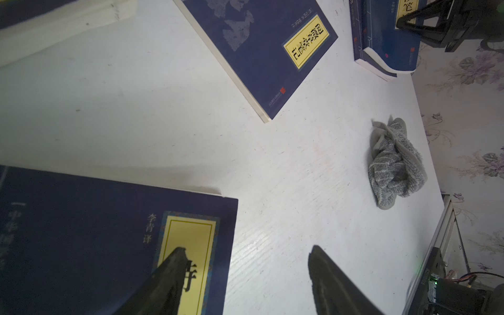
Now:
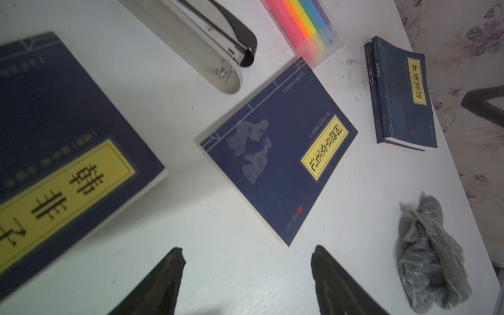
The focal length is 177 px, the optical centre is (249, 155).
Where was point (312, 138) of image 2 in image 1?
[294, 28]
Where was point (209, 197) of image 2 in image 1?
[186, 54]
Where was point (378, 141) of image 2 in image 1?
[355, 58]
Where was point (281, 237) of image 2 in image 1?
[264, 110]
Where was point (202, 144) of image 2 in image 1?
out of view
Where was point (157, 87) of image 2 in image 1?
out of view
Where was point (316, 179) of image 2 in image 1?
[298, 67]
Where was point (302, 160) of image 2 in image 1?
[284, 45]
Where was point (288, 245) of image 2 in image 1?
[271, 118]
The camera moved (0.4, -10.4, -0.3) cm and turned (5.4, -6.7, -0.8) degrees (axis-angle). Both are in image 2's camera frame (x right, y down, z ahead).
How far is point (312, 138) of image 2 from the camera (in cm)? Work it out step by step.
Match in image 1: (294, 28)
Lens distortion: small, but non-square pixels can throw off triangulation
Depth by eye ≈ 22.6 cm
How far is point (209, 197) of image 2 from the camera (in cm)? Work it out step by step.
Match in image 1: (186, 54)
Lens distortion: small, but non-square pixels can throw off triangulation
Depth by eye ≈ 16.8 cm
